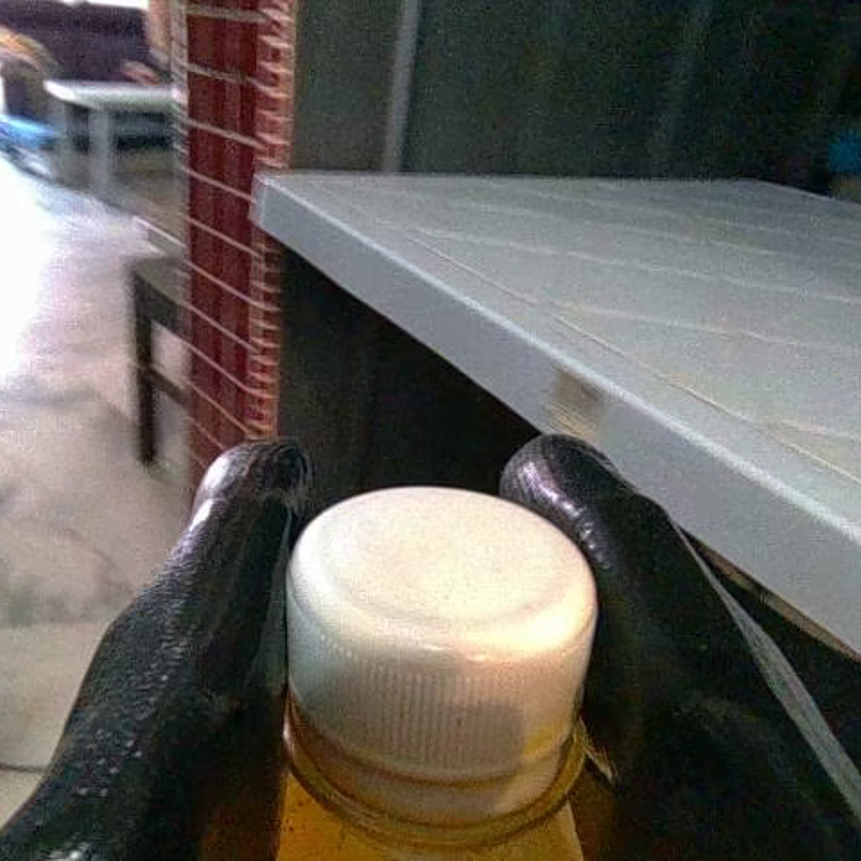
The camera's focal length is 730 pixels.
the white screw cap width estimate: 27 millimeters
